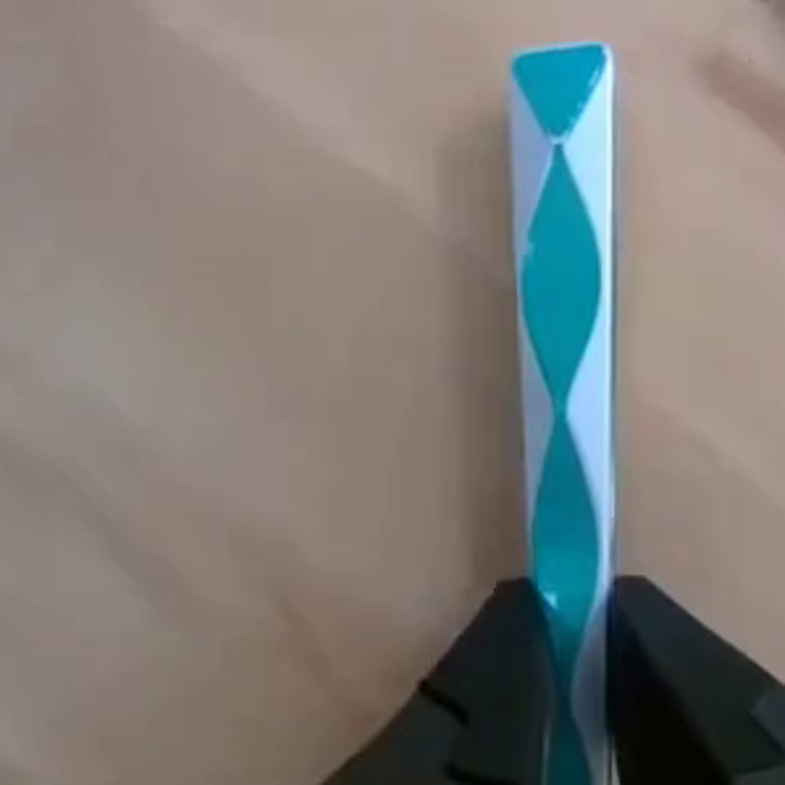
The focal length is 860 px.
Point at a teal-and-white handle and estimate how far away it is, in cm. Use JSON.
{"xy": [565, 74], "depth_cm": 11.1}
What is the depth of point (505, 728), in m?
0.068
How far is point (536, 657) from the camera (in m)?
0.084
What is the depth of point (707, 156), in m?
0.126
